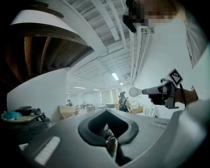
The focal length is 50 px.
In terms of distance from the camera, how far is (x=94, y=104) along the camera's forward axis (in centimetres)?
508.2

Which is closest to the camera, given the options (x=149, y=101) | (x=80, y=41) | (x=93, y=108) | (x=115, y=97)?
(x=80, y=41)

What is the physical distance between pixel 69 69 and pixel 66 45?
117.1cm

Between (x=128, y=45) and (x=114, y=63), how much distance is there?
745 mm

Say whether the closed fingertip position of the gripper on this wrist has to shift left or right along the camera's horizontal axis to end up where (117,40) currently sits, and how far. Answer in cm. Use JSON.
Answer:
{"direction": "right", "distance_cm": 27.0}

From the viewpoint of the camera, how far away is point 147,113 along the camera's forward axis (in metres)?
1.632

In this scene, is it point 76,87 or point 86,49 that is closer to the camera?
point 86,49

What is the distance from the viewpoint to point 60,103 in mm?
1177

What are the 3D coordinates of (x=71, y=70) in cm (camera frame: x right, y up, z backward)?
(-130.7, 53.9, -163.0)

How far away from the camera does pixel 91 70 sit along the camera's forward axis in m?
2.345

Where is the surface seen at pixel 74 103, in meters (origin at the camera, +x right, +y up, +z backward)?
(-3.369, -2.151, -4.790)

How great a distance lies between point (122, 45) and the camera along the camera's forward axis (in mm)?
1036

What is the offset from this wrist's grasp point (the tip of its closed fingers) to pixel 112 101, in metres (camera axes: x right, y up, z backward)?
(0.689, -1.663, -4.888)

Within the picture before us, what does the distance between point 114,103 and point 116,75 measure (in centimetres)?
351.1

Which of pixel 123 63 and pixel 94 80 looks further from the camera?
pixel 94 80

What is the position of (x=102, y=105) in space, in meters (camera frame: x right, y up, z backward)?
(-0.371, -2.510, -5.541)

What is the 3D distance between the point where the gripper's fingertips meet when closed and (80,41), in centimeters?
106.6

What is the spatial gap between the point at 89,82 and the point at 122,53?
2888 millimetres

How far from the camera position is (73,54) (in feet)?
3.402

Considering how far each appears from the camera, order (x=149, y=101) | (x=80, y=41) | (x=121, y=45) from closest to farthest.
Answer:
(x=80, y=41) < (x=121, y=45) < (x=149, y=101)

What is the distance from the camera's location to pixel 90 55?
120.2 cm

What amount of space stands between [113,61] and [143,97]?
8.908 feet

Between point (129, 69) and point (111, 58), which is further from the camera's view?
point (129, 69)

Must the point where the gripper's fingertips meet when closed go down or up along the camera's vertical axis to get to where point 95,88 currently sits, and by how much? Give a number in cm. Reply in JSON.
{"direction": "down", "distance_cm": 35.6}

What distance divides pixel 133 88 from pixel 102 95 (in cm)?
525.1

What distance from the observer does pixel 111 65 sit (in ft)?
7.051

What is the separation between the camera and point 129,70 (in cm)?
278.4
